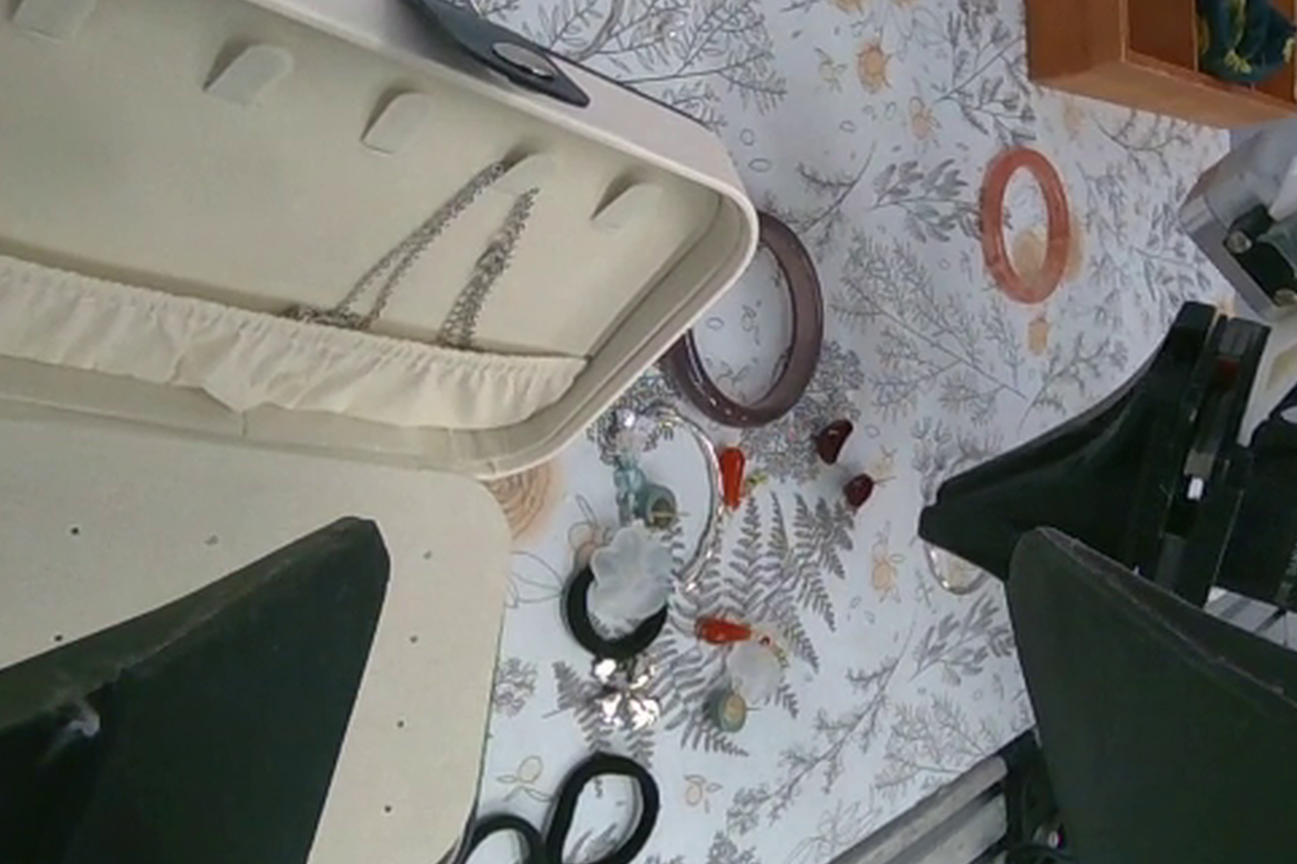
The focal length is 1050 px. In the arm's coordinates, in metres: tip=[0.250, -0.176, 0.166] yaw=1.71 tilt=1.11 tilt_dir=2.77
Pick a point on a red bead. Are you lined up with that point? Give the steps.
Red bead: at (838, 432)
Where the gripper would land if lowered straight down: (313, 500)
Offset right in the picture ≈ 0.220 m
Offset up in the picture ≈ 0.016 m
Picture right, in the arm's axes = (cos(yaw), sin(yaw)) = (cos(1.71), sin(1.71)) = (-0.139, 0.990)
Picture up, in the arm's axes = (-sin(yaw), cos(yaw)) = (-0.990, -0.139)
Move = offset right × picture right + offset up × picture up = 0.220 × (-0.139, 0.990) + 0.016 × (-0.990, -0.139) = (-0.046, 0.216) m
Goal = tip + move = (0.250, -0.176) + (-0.046, 0.216) = (0.204, 0.040) m
Distance to move = √((-0.046)² + 0.216²) = 0.221 m
Lined up (within 0.02 m)? 0.221 ≥ 0.02, so no
